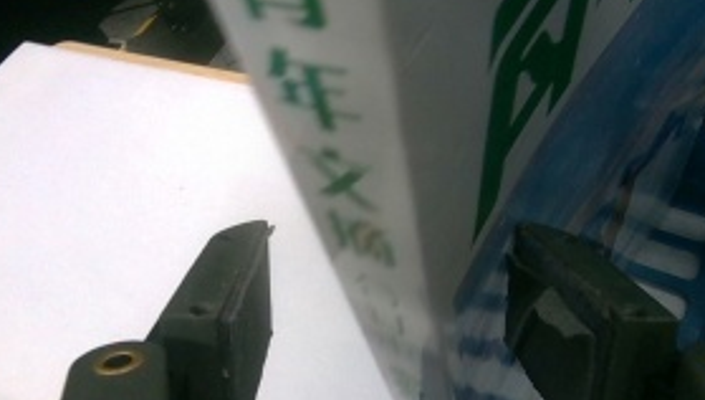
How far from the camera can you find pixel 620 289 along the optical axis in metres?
0.075

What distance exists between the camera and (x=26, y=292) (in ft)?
1.135

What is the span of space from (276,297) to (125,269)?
0.107m

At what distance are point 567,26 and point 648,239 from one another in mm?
234

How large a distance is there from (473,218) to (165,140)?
36.2 centimetres

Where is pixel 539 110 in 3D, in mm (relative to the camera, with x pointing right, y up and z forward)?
(30, 14, 88)

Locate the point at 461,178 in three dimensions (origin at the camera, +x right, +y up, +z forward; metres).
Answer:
(0.013, 0.002, 0.065)

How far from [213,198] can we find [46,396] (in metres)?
0.151

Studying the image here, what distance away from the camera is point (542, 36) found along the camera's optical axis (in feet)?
0.254

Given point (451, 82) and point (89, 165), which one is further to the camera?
point (89, 165)

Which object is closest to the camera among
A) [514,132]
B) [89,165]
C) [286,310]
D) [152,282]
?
[514,132]

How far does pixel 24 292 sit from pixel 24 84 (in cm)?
22.8

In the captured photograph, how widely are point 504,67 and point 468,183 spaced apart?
0.016 metres

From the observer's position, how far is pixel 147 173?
1.277 feet

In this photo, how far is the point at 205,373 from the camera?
0.069 m

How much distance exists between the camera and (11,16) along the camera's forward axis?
125.5 centimetres

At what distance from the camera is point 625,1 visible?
0.340 ft

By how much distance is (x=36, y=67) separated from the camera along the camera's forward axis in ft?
1.630

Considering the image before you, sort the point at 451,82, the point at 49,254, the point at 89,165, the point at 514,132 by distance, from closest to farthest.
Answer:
the point at 451,82 < the point at 514,132 < the point at 49,254 < the point at 89,165

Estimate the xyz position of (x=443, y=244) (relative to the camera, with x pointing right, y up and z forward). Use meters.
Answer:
(0.010, -0.005, 0.063)

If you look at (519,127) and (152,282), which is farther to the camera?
(152,282)

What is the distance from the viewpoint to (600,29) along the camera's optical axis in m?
0.098

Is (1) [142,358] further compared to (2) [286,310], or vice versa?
(2) [286,310]
